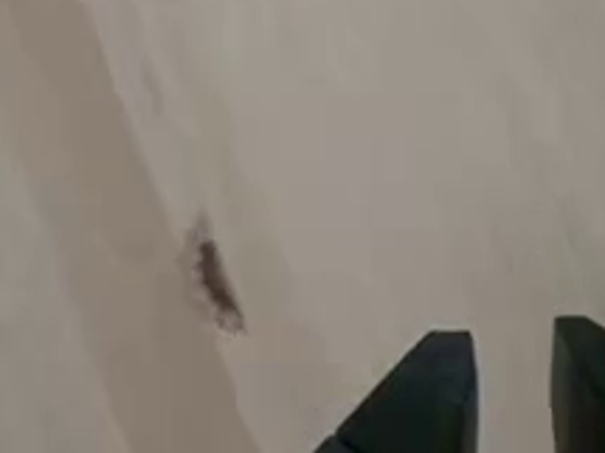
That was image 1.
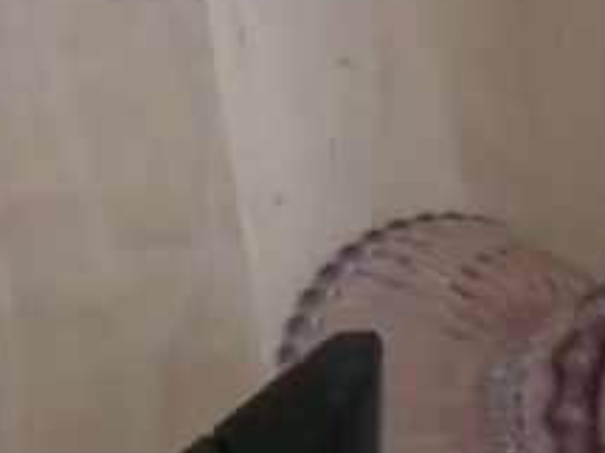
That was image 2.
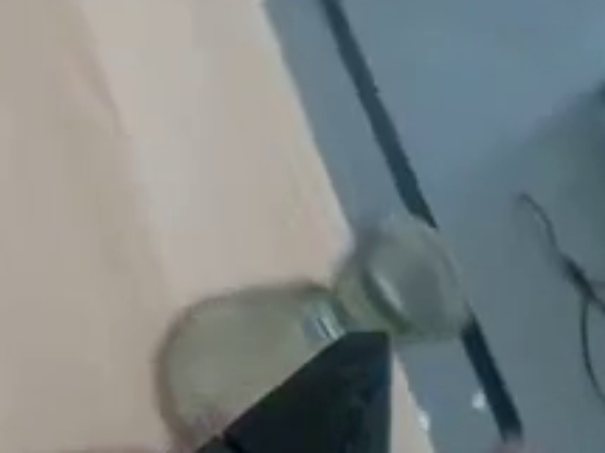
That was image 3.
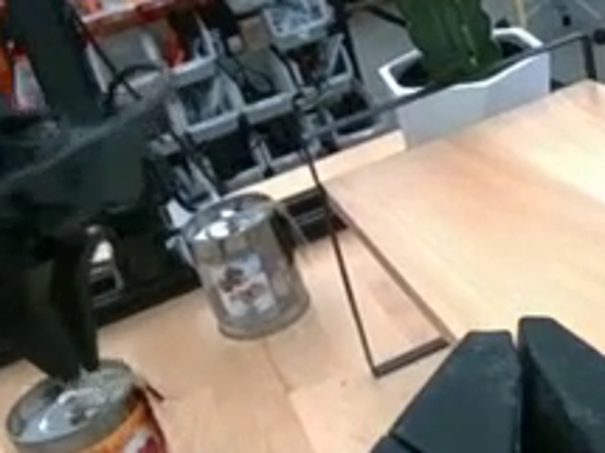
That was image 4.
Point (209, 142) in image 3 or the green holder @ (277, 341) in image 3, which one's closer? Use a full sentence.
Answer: Of the green holder @ (277, 341) in image 3 and point (209, 142) in image 3, the camera is closer to the green holder @ (277, 341) in image 3.
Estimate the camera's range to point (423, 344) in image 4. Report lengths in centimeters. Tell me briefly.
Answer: The depth of point (423, 344) in image 4 is 64.9 centimeters.
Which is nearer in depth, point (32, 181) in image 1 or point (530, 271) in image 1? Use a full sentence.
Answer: Point (32, 181) in image 1 and point (530, 271) in image 1 differ in depth, and the closer of them is point (530, 271) in image 1.
